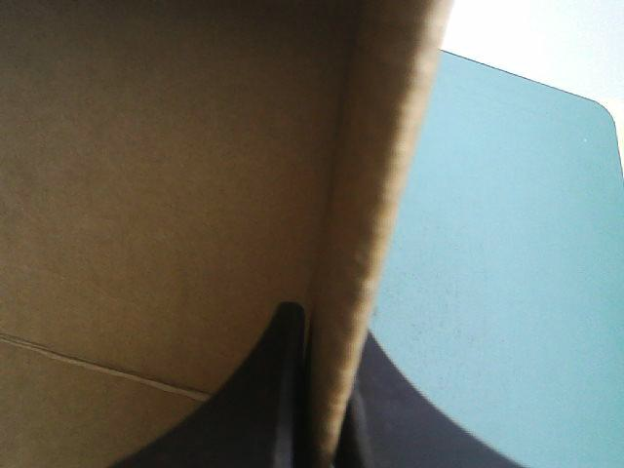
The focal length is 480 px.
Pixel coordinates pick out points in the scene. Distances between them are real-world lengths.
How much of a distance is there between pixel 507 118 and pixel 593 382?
1.008 feet

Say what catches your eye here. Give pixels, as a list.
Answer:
- upright wall [380, 175]

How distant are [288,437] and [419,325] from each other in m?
0.41

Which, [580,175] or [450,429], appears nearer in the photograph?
[450,429]

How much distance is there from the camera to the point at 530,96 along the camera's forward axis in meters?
0.62

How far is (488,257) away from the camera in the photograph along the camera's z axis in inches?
19.81

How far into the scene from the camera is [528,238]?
52.7cm

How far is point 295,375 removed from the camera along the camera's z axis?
8.9 centimetres

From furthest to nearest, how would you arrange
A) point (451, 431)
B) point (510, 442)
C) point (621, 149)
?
1. point (621, 149)
2. point (510, 442)
3. point (451, 431)

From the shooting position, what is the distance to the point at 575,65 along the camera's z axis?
2.185ft

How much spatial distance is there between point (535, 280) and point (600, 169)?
0.20 metres

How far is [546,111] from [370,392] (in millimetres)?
629

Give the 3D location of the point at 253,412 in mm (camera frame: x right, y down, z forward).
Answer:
(-9, 30, 73)

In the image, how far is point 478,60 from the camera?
0.62m

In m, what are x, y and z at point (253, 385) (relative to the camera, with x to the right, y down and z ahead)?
(-0.010, 0.029, 0.081)

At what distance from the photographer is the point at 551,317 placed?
493mm

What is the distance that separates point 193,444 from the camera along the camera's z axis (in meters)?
0.06

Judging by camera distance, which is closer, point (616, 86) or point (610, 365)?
point (610, 365)
